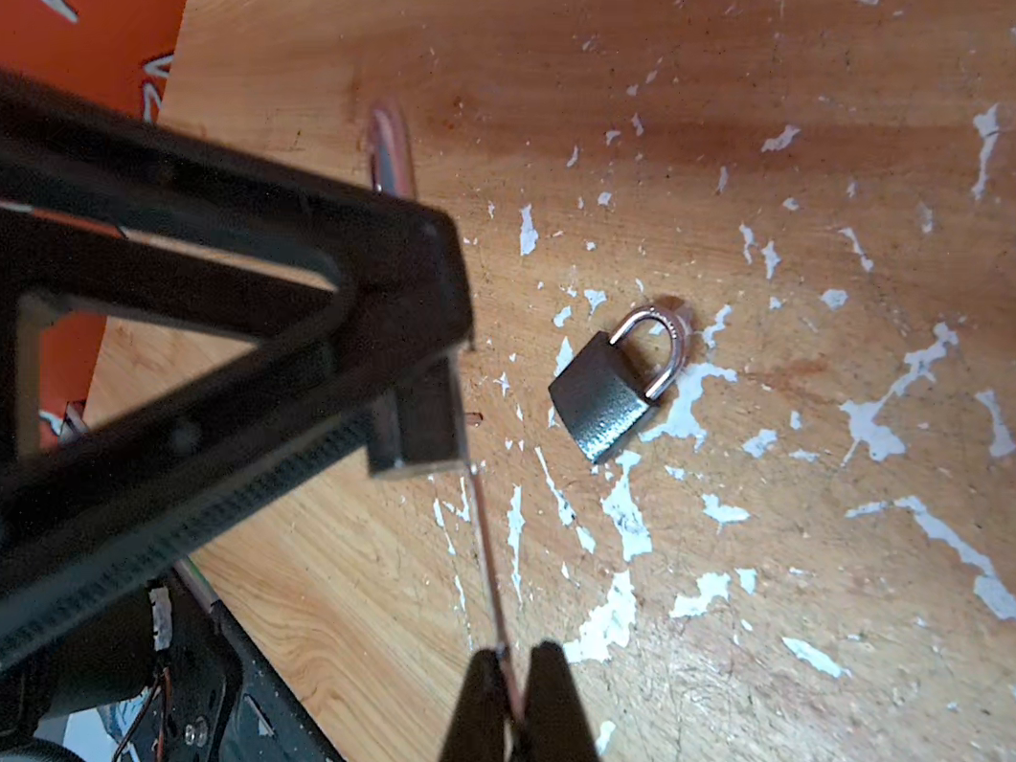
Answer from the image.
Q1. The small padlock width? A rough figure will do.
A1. 3 cm

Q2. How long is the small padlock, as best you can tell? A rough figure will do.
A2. 5 cm

